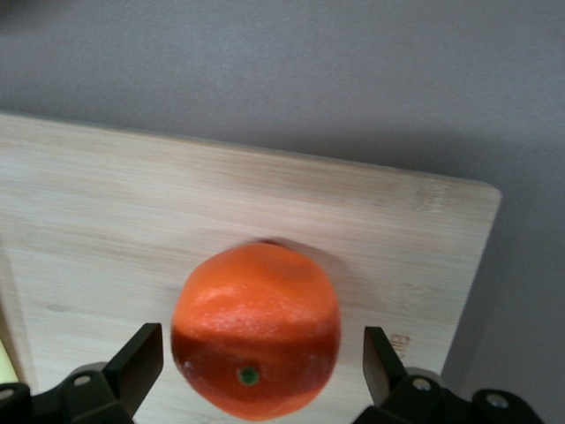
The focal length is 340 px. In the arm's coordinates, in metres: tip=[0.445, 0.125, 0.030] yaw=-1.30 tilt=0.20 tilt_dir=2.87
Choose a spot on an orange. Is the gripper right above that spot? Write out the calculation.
Orange: at (256, 331)
Where the gripper would land: (263, 345)
Error right in the image ~ 0.004 m
Error up in the image ~ 0.028 m
Image right, in the arm's axes = (cos(yaw), sin(yaw)) = (cos(-1.30), sin(-1.30)) = (0.267, -0.964)
Image up, in the arm's axes = (-sin(yaw), cos(yaw)) = (0.964, 0.267)
Move = error right * image right + error up * image up = 0.004 * (0.267, -0.964) + 0.028 * (0.964, 0.267) = (0.028, 0.004) m
Goal = tip + move = (0.445, 0.125) + (0.028, 0.004) = (0.473, 0.129) m
Length of the move = sqrt(0.028**2 + 0.004**2) = 0.028 m
Lined up (within 0.02 m)? 0.028 >= 0.02, so no
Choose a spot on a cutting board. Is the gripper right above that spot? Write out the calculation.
Cutting board: at (112, 212)
Where the gripper would land: (263, 345)
Error right in the image ~ -0.081 m
Error up in the image ~ 0.060 m
Image right, in the arm's axes = (cos(yaw), sin(yaw)) = (cos(-1.30), sin(-1.30)) = (0.267, -0.964)
Image up, in the arm's axes = (-sin(yaw), cos(yaw)) = (0.964, 0.267)
Move = error right * image right + error up * image up = -0.081 * (0.267, -0.964) + 0.060 * (0.964, 0.267) = (0.036, 0.094) m
Goal = tip + move = (0.445, 0.125) + (0.036, 0.094) = (0.481, 0.219) m
Length of the move = sqrt(0.036**2 + 0.094**2) = 0.101 m
Lined up (within 0.02 m)? 0.101 >= 0.02, so no
